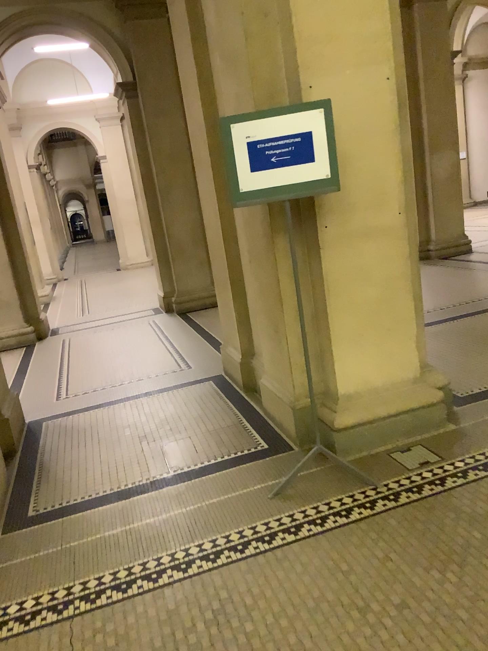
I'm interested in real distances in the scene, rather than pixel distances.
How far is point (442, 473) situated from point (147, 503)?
1.48m

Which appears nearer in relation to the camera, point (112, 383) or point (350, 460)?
point (350, 460)

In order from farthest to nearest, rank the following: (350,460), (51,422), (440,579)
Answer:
1. (51,422)
2. (350,460)
3. (440,579)

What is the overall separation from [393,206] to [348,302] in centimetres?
58

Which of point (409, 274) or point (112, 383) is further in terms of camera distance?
point (112, 383)

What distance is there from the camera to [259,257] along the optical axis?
10.6ft

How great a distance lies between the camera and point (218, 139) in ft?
12.1

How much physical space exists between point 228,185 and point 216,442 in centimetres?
167

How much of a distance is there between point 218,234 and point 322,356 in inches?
59.3

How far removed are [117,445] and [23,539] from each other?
0.98 m

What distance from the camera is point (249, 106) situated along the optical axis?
2.80 m

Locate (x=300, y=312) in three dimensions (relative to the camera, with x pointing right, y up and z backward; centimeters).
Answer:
(31, 3, -296)

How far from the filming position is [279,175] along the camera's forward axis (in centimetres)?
246

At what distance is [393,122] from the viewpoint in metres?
2.82

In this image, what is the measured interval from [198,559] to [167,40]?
14.0 feet

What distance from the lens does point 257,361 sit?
4008 millimetres

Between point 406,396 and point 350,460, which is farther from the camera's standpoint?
point 406,396

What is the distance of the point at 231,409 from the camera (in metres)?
3.90

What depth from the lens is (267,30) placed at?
2.65 m

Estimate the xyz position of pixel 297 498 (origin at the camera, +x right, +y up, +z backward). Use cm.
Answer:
(26, -87, -261)

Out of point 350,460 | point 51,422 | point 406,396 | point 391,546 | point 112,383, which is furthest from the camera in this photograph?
point 112,383

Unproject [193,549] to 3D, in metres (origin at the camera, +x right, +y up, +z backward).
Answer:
(-0.22, -1.00, -2.34)

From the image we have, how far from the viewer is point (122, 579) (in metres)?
2.21
